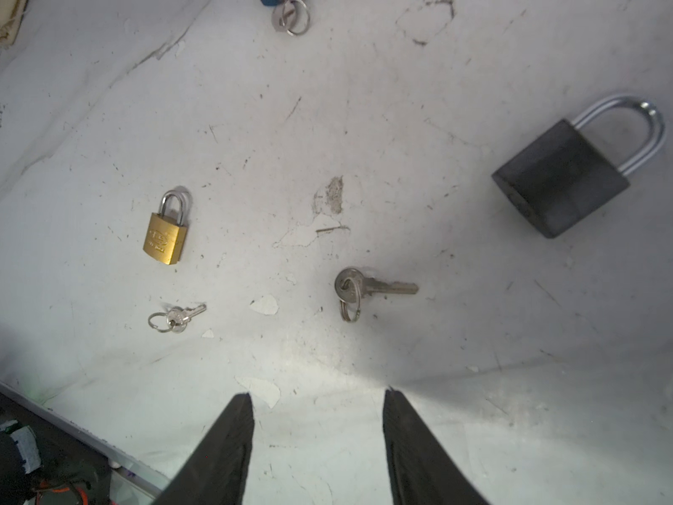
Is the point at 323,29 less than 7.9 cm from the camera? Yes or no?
No

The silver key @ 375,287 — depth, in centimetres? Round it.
14 cm

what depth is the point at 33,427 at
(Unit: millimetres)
217 mm

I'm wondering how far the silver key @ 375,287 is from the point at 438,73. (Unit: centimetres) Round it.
10 cm

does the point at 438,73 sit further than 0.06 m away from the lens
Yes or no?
Yes

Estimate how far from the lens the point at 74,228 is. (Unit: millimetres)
209 mm

